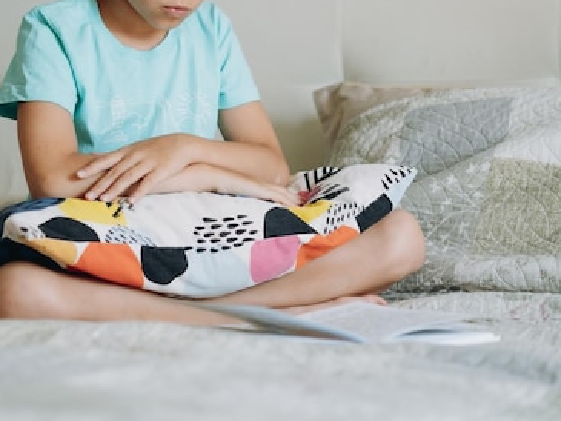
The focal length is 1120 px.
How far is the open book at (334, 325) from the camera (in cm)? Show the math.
Edge pixels: (205, 305), (498, 338)
Actual size: about 26.5 cm
Apparent size = sqrt((498 - 205)^2 + (338 - 305)^2) = 295 px
Distance = focal length * actual size / apparent size = 1120 * 26.5 / 295 = 100.6 cm
